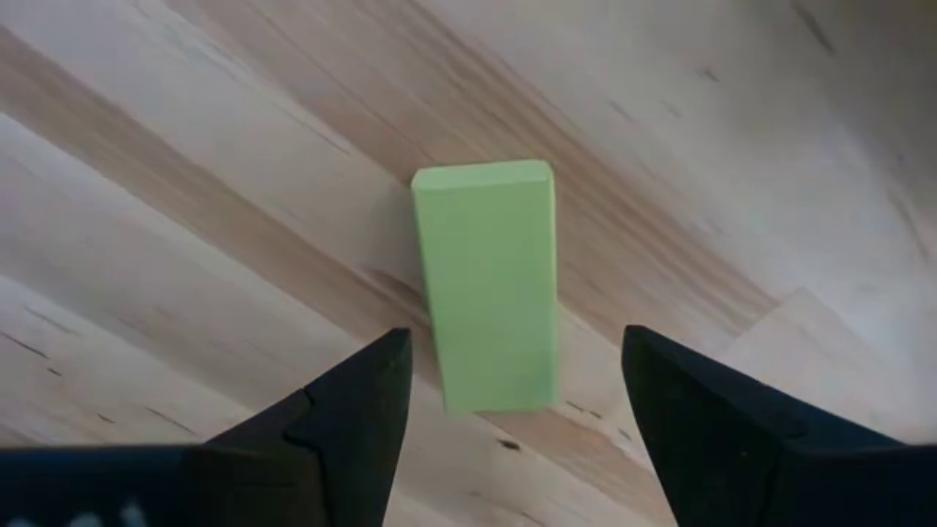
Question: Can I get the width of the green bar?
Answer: 2.9 cm.

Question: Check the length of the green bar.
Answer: 6.3 cm.

